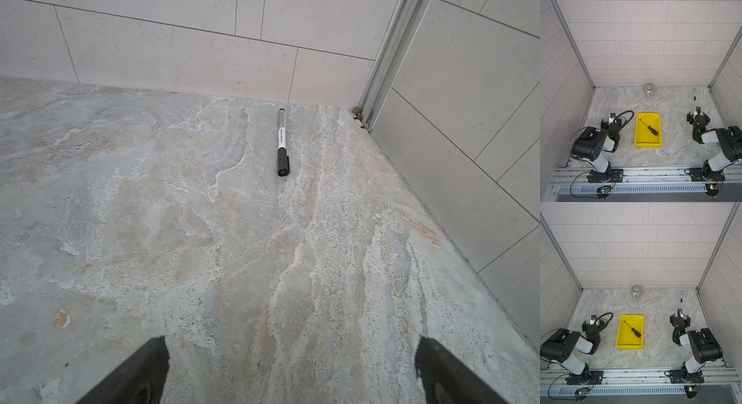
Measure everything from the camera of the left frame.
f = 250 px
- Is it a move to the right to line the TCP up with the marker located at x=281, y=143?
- No.
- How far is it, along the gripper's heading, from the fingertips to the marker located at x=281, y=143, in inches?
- About 10.2 inches, forward only.
